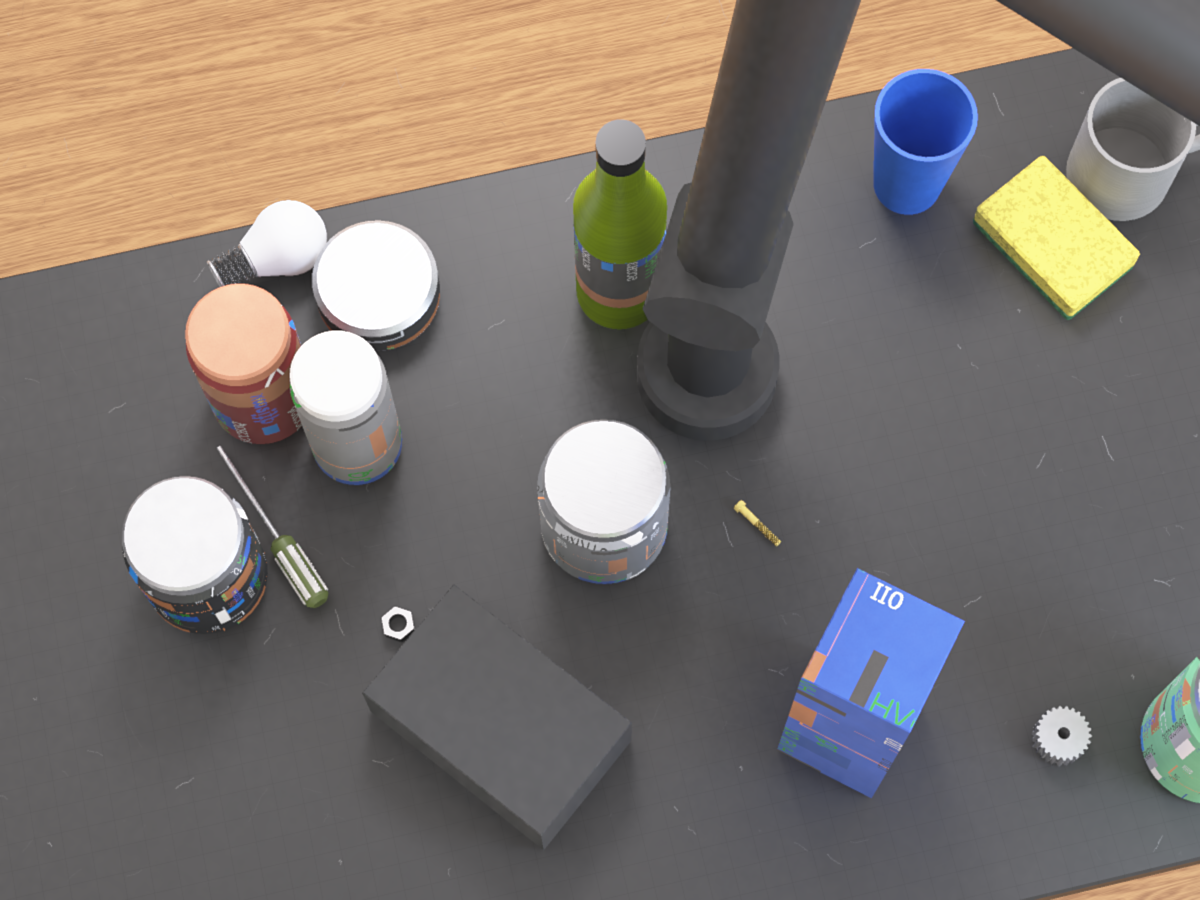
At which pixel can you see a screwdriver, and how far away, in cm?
[289, 555], 156.4 cm

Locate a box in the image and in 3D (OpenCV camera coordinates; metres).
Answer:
[867,682], at (0.151, 0.131, 1.340)

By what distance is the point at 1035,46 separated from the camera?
2729 mm

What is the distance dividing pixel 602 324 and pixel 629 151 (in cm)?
23.0

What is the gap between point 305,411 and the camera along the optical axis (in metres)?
1.482

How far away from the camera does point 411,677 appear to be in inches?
58.90

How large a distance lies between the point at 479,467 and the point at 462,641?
14.6cm

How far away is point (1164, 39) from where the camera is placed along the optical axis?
3.312 ft

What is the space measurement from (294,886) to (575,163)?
1.754 ft

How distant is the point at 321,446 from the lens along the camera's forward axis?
1527 mm

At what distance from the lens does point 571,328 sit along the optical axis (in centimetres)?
163.2

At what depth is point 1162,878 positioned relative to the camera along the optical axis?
2429mm

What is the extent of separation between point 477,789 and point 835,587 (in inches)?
10.81

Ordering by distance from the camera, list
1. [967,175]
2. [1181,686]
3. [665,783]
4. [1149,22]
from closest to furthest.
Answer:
[1149,22], [1181,686], [665,783], [967,175]

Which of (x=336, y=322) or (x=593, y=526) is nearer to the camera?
(x=593, y=526)

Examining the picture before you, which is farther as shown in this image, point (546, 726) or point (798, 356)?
point (798, 356)

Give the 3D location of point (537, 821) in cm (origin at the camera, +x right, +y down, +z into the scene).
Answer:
(-3.9, 22.9, 146.7)

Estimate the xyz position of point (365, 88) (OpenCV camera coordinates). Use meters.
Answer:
(-0.268, -0.413, 2.716)

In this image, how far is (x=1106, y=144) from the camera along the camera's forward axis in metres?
1.669
